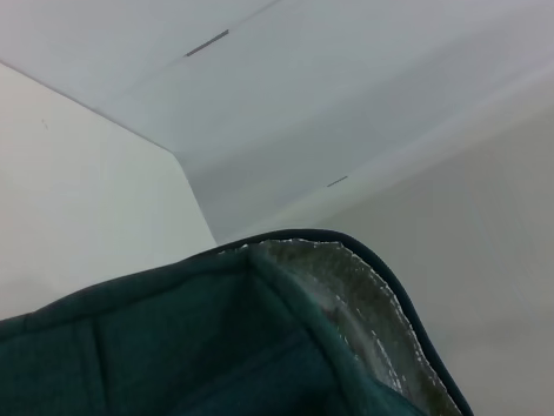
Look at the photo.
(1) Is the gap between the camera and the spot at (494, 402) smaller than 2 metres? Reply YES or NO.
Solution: YES.
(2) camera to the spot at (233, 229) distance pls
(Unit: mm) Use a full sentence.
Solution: Looking through the camera, the spot at (233, 229) is about 1366 millimetres away.
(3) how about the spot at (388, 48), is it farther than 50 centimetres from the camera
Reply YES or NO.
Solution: YES.
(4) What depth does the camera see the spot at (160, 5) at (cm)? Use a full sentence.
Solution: Relative to the camera, the spot at (160, 5) sits at a depth of 54.3 centimetres.
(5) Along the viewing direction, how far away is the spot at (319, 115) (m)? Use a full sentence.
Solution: Along the camera's viewing axis, the spot at (319, 115) is 0.939 metres out.
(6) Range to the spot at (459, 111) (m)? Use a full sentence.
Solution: The spot at (459, 111) has a depth from the camera of 1.217 metres.
